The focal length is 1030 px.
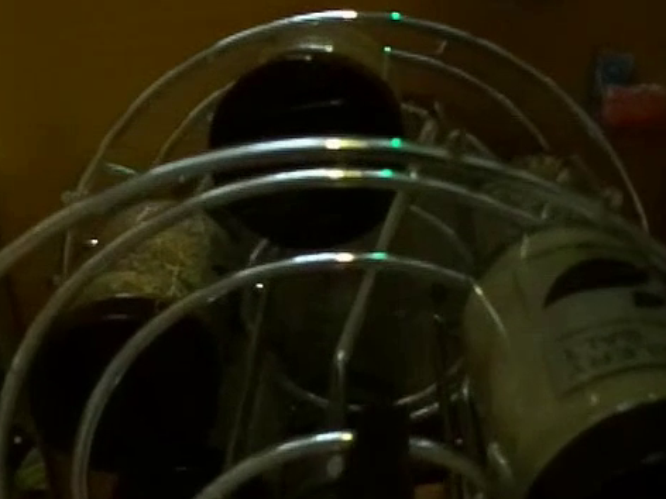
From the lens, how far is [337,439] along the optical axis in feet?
0.61

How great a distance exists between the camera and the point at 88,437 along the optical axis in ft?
0.75

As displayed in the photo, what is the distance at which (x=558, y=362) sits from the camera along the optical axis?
0.15 m

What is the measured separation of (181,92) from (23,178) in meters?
0.06

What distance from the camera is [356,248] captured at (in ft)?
0.80

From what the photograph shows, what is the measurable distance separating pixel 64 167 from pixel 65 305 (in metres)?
0.09

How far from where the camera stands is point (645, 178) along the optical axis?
0.35m

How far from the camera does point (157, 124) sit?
34.6 centimetres

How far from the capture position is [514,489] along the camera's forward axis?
14.5 centimetres

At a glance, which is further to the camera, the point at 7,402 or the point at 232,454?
the point at 232,454

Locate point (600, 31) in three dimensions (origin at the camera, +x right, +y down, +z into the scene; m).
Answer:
(0.087, -0.071, 0.331)

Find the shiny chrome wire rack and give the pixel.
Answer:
(333, 258)

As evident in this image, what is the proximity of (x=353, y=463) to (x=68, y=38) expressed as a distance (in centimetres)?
23.6

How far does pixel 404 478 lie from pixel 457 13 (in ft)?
0.74

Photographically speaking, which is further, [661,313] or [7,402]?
[7,402]

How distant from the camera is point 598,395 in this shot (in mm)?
139

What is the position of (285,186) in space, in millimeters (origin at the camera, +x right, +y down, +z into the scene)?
(-8, -11, 194)

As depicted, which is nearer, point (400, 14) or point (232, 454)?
point (232, 454)
